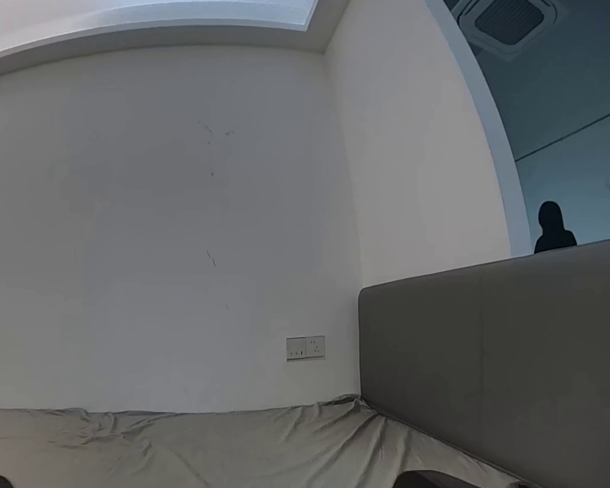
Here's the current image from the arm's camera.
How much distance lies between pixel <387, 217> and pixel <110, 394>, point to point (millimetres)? 1364mm
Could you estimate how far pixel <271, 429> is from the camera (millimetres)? 1017mm
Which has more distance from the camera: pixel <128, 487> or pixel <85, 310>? Pixel <85, 310>
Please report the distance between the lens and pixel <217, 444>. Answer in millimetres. 862mm
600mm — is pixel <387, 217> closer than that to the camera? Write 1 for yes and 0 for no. 0
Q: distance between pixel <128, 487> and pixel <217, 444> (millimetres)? 354mm
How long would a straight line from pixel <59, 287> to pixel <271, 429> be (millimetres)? 1060mm
